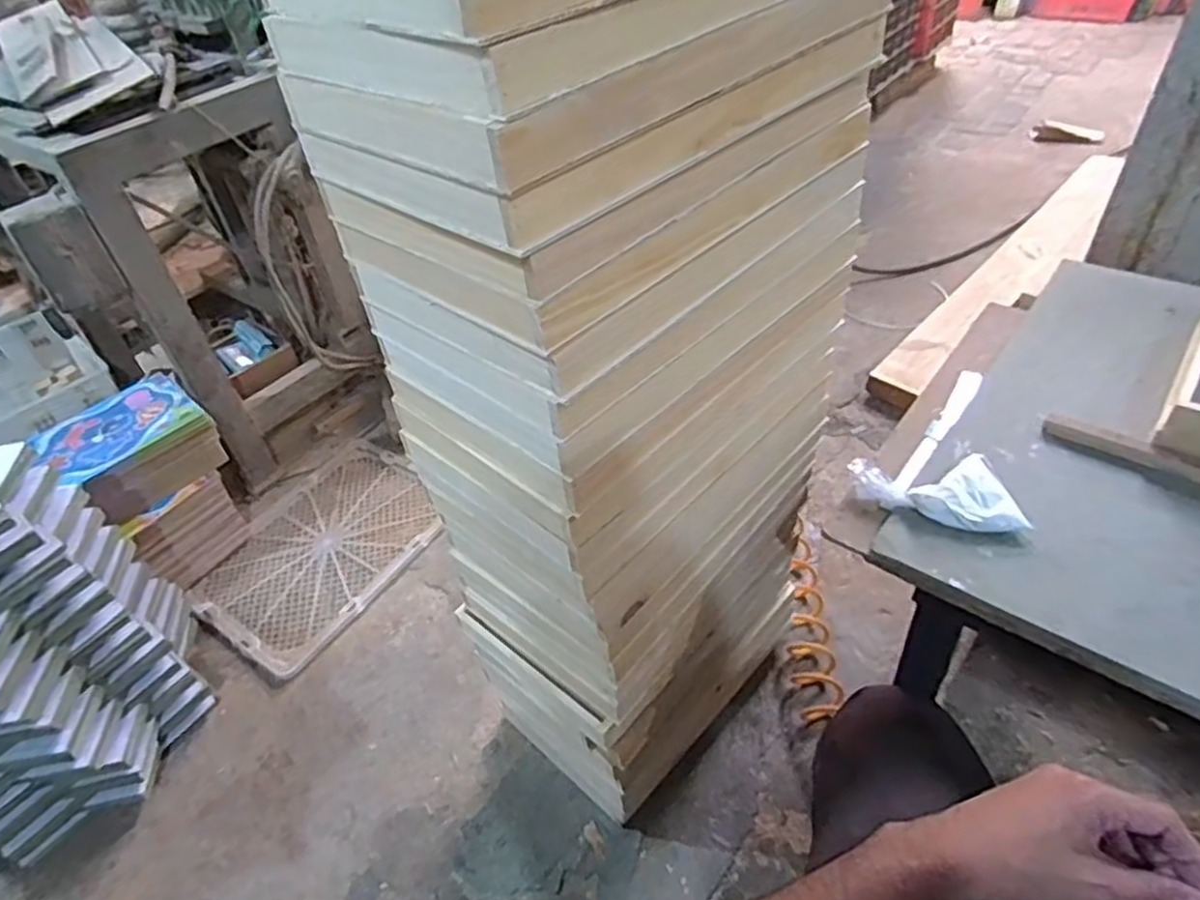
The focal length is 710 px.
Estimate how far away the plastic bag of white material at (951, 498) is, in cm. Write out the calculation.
Endpoints: (848, 465), (1031, 527)
Physical size ≈ 19.0 cm
Apparent size = √((1031 - 848)² + (527 - 465)²) = 193 px
Distance = focal length · physical size / apparent size = 710 · 19.0 / 193 = 69.9 cm
